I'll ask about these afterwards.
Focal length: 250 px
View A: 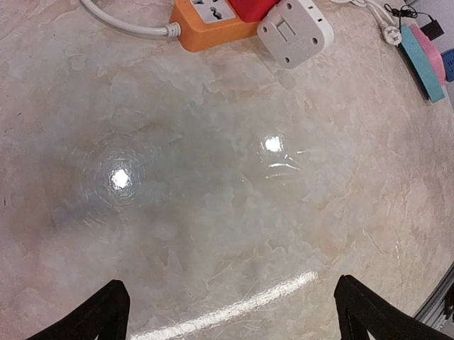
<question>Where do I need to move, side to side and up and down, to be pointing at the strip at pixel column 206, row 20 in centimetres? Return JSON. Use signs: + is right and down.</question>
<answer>{"right_cm": -1.9, "down_cm": -12.1}</answer>
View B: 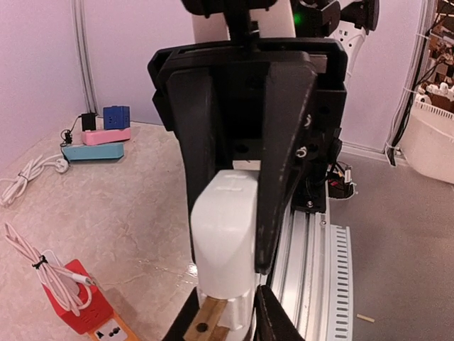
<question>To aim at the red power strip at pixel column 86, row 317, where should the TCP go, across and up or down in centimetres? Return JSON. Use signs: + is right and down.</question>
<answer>{"right_cm": -16.2, "down_cm": 16.0}</answer>
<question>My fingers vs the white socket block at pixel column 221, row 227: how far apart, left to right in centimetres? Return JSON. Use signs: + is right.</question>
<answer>{"right_cm": -0.3}</answer>
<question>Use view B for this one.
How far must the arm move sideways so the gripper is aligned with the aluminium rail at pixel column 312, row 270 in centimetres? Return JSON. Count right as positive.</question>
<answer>{"right_cm": 13.1}</answer>
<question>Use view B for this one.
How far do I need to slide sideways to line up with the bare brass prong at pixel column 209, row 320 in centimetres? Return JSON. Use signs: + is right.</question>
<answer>{"right_cm": -0.6}</answer>
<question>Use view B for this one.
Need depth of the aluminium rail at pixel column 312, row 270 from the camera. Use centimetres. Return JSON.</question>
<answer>{"estimate_cm": 35.3}</answer>
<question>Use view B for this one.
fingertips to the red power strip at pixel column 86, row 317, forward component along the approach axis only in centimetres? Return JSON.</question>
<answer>{"estimate_cm": 6.4}</answer>
